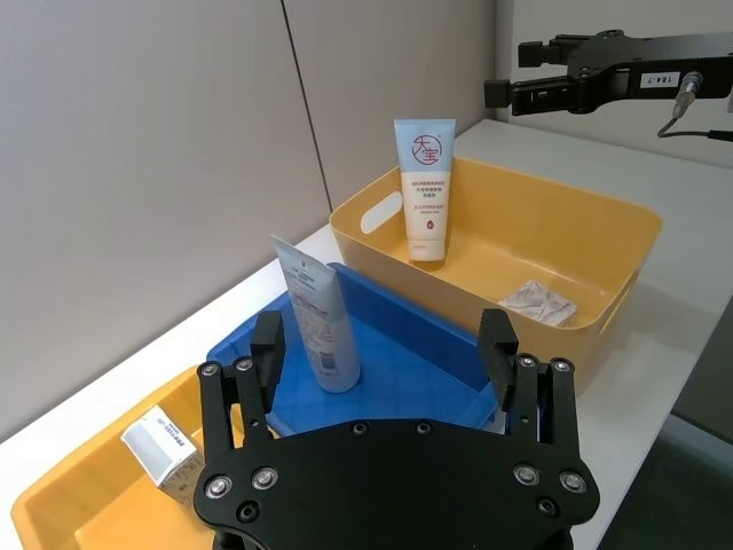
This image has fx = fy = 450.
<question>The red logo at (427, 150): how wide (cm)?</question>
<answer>approximately 3.2 cm</answer>
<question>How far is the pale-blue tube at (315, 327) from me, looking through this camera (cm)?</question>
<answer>approximately 40.1 cm</answer>
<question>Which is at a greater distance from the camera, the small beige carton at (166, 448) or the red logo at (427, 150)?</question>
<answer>the red logo</answer>
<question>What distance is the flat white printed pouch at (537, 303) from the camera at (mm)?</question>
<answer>approximately 508 mm</answer>
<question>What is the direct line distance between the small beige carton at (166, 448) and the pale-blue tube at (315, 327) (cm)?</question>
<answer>approximately 15.4 cm</answer>
